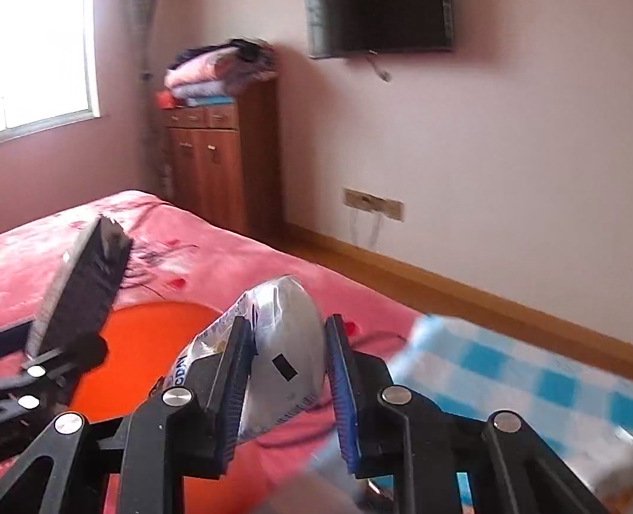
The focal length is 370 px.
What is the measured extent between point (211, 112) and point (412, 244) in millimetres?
1322

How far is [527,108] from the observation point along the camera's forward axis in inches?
43.02

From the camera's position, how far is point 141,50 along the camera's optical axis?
82.44 inches

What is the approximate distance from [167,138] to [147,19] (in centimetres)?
94.8

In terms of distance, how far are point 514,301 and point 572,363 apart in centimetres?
113.1

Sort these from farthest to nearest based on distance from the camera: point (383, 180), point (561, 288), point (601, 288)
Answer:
point (383, 180) > point (561, 288) > point (601, 288)

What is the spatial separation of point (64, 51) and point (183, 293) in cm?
239.6

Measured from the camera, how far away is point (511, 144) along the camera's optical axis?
1196mm

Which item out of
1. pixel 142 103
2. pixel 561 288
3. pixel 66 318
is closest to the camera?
pixel 66 318

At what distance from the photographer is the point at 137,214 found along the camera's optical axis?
1275 millimetres

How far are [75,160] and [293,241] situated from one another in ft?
5.471

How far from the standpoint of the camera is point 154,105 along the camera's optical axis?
91.49 inches

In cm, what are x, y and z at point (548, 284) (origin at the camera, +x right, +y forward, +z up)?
(94.9, 127.5, -12.5)

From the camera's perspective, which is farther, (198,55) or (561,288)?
(198,55)

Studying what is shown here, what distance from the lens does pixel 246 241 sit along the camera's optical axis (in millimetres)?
1024

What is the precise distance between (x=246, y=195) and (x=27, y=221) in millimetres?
1613

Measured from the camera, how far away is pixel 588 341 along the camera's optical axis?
1.197 m

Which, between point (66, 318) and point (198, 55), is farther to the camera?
point (198, 55)

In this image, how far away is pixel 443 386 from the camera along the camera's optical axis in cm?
40.4

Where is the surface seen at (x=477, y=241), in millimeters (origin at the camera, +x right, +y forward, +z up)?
(687, 1448, 59)

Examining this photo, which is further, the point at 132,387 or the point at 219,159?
the point at 219,159

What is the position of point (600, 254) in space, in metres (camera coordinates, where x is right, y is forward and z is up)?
(1.080, 1.076, -0.011)

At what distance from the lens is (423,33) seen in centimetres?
115.9
